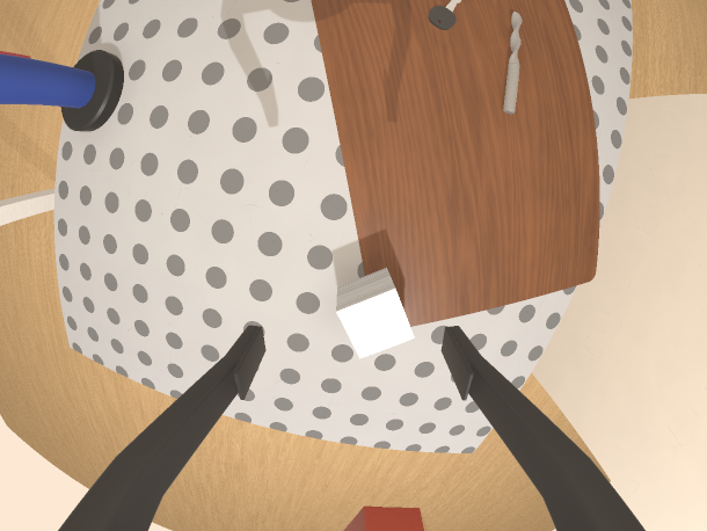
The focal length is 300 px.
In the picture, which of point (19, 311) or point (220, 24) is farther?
point (19, 311)

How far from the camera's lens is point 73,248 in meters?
0.249

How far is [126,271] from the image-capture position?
26.1cm

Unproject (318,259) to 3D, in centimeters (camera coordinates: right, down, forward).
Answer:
(-3.2, -0.6, 26.5)

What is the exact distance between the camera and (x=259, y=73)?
210 mm

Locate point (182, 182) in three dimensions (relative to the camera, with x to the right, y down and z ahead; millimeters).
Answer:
(-157, -77, 237)

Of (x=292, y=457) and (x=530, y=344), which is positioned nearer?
(x=530, y=344)

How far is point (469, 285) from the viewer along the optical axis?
278mm

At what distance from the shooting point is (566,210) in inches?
10.05

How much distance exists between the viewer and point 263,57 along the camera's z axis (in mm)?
206

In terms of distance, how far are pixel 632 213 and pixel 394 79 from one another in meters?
0.644

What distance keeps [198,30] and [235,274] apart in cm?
24.2

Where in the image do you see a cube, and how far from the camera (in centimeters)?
(372,313), 22.9 centimeters

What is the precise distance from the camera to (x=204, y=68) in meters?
0.204

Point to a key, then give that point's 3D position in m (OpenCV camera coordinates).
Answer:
(445,13), at (0.083, -0.227, 0.192)

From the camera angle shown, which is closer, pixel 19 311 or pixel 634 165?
pixel 634 165

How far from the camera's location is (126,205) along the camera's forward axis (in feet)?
0.786

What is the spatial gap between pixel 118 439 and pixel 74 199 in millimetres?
2488

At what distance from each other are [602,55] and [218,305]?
0.515m
